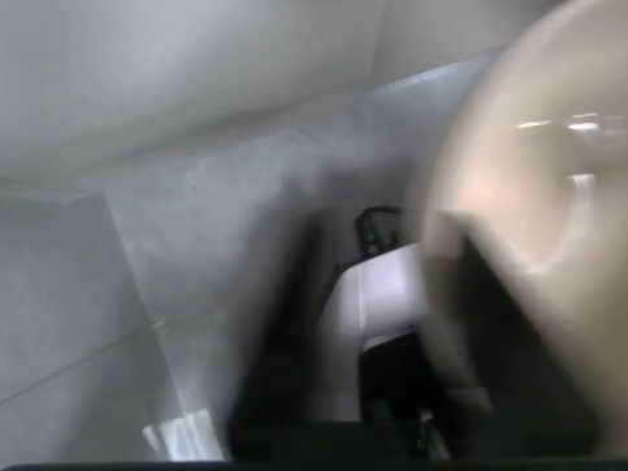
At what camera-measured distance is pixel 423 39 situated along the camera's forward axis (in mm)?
554

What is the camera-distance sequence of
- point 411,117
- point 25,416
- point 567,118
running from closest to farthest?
point 567,118
point 25,416
point 411,117

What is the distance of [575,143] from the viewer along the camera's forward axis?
0.455ft

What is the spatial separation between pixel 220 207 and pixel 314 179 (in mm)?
157

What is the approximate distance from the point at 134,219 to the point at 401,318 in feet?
1.482

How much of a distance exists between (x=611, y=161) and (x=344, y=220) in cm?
57.0

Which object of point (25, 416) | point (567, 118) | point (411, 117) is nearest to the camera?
point (567, 118)

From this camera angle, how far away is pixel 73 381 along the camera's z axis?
53.8cm

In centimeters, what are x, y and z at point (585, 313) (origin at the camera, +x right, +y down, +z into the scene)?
(9.7, 2.8, 14.3)

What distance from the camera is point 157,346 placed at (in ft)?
2.455

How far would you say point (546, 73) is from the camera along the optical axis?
0.122 meters

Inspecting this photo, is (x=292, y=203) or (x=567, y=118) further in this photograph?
(x=292, y=203)

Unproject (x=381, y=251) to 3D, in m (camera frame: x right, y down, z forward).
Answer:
(0.079, 0.019, 0.491)

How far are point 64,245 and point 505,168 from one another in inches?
22.26

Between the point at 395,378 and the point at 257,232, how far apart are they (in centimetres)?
33.0

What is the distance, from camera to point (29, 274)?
0.489m

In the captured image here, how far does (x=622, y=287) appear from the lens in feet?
0.457

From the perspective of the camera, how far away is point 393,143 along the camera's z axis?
0.681m

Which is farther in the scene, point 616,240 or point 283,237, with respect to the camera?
point 283,237

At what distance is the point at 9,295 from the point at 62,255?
107 mm

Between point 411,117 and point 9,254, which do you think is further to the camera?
point 411,117

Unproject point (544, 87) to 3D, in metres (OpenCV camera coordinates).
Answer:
(0.071, -0.046, 0.126)

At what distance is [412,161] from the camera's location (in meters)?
0.690
